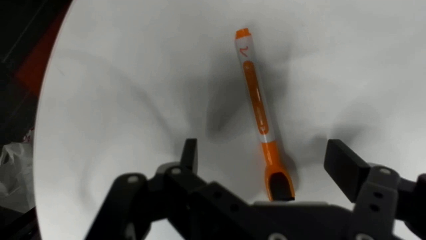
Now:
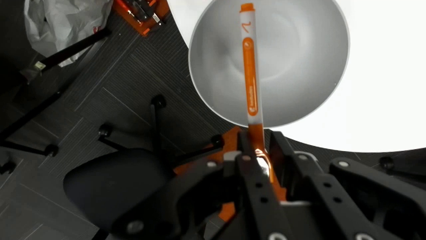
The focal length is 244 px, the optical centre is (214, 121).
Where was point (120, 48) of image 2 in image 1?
hidden
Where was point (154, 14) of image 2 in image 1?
hidden
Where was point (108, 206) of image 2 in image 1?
out of view
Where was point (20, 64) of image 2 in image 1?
out of view
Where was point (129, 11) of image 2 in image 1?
hidden
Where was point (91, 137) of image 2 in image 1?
out of view
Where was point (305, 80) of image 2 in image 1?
out of view
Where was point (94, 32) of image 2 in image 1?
hidden
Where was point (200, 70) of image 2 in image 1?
out of view
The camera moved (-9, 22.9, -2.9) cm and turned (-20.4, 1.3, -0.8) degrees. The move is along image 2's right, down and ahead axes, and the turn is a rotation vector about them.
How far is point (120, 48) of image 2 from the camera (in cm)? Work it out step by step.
Same point in image 1: hidden, so can't triangulate
Depth by eye: about 111.2 cm
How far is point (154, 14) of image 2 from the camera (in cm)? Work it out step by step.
Same point in image 1: hidden, so can't triangulate
Depth by eye: about 100.2 cm
